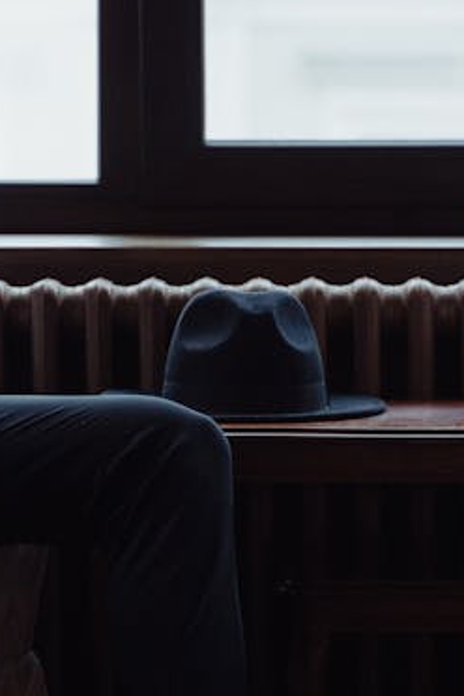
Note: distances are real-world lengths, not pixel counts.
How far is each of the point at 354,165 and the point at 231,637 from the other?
1591 millimetres

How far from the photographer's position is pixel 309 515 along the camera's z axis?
4268mm

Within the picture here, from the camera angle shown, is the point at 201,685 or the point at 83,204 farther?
the point at 83,204

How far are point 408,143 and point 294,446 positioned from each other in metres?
1.19

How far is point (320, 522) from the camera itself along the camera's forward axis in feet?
14.0

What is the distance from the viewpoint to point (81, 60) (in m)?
4.79

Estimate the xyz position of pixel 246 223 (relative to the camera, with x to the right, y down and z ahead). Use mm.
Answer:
(21, -182, 4739)

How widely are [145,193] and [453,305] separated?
0.63 m

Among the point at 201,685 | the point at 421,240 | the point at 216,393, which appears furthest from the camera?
the point at 421,240

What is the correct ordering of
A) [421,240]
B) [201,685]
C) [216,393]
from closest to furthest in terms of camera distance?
[201,685], [216,393], [421,240]

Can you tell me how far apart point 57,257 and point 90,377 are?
0.21 m

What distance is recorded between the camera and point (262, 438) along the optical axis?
3608mm

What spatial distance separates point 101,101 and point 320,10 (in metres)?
0.35

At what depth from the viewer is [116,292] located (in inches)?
169

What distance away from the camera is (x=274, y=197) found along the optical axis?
186 inches

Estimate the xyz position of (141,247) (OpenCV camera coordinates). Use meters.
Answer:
(-0.12, -0.14, 4.40)

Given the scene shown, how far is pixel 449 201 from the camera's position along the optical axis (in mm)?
4710

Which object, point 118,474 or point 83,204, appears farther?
point 83,204

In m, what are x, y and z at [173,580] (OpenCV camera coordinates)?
(-0.06, 0.23, 3.22)

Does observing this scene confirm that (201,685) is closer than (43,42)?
Yes

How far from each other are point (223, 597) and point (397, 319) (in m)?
1.13

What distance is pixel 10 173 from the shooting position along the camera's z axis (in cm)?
480

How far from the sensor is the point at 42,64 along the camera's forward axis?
4.80m
